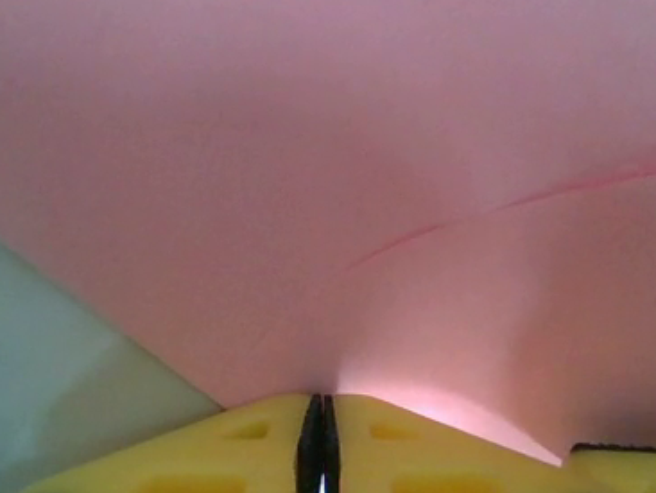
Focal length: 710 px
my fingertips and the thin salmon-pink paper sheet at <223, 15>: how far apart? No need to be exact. About 6 cm from the thin salmon-pink paper sheet at <223, 15>.
